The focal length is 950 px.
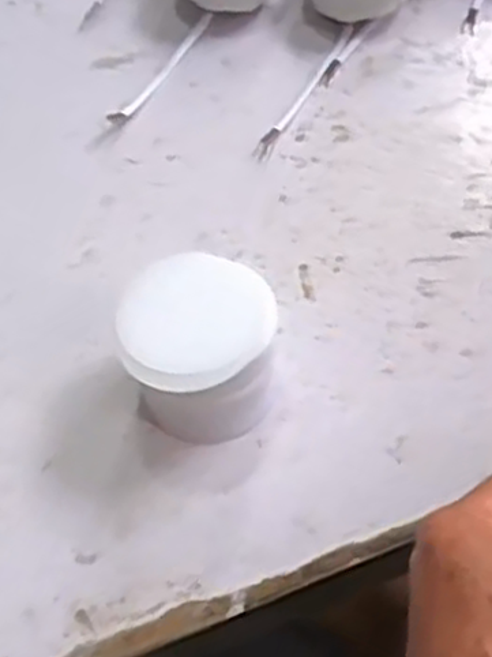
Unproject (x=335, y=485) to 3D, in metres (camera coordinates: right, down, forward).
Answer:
(0.040, 0.069, 0.414)

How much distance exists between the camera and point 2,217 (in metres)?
0.525

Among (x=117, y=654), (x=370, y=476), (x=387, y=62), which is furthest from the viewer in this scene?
(x=387, y=62)

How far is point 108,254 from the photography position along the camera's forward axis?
0.499m

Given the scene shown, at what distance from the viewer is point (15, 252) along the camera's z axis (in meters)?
0.506

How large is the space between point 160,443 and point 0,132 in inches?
9.45

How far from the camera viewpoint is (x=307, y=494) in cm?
41.2

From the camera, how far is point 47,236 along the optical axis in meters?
0.514

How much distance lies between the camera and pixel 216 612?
387 millimetres

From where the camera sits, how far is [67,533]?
1.346ft

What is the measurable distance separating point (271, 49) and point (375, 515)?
1.026 feet

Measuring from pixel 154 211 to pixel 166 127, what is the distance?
0.064 metres

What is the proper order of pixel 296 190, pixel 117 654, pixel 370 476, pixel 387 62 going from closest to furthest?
pixel 117 654 → pixel 370 476 → pixel 296 190 → pixel 387 62

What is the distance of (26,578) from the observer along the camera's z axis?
40.0cm

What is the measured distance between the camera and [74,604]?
391 millimetres

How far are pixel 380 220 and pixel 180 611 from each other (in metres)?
0.228

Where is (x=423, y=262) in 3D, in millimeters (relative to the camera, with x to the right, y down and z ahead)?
(90, -33, 480)

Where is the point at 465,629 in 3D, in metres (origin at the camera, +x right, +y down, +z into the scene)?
(0.067, 0.092, 0.285)

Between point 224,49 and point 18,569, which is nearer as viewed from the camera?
point 18,569

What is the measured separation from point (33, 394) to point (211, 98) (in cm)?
21.4

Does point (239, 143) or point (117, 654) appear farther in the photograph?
point (239, 143)

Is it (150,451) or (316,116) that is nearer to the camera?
(150,451)

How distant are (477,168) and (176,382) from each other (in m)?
0.234
